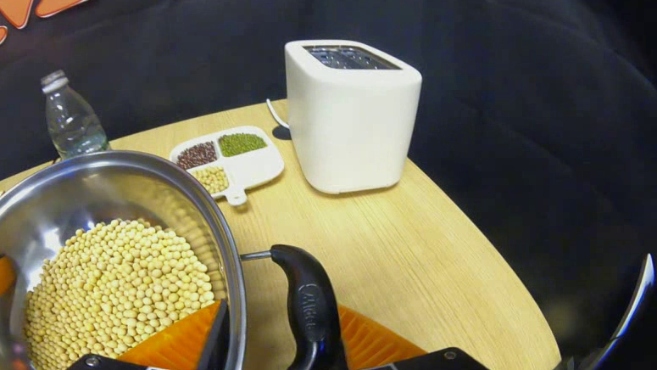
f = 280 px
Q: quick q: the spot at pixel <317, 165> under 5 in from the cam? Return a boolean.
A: false
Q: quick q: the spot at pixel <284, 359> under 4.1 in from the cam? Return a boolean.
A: false
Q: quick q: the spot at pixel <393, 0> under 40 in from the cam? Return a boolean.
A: true
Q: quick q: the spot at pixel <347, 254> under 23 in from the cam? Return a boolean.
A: true
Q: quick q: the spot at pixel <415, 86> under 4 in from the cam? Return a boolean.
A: false
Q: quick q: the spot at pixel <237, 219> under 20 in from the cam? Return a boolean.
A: true
